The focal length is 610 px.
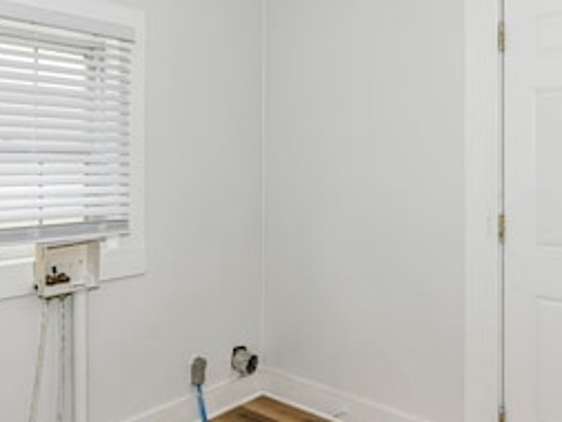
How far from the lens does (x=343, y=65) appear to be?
10.1 feet

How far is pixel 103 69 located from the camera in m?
2.70

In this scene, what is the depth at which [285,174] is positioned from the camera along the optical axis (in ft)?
11.2

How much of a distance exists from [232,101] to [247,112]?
0.13 metres

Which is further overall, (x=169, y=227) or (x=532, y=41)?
(x=169, y=227)

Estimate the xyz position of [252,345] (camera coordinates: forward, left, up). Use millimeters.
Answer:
(3594, 160, -732)

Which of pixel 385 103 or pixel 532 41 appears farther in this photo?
pixel 385 103

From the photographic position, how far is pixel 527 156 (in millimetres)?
2503

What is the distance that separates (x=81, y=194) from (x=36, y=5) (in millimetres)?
815

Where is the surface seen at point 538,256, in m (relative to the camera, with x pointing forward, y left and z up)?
(2.51, -1.05, -0.17)

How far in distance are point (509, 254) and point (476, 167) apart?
0.38 metres

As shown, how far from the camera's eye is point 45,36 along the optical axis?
247 cm

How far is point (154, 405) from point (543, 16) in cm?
248

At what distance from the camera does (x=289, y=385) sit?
3.50m

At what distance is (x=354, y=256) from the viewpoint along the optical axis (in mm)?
3153

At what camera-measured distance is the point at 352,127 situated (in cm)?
309

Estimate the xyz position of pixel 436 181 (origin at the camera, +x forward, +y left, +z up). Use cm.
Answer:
(280, -71, 15)

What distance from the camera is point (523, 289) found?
8.46ft

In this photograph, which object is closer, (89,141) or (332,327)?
(89,141)

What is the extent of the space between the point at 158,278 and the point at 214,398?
0.77 meters

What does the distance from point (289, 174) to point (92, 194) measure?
1.13m
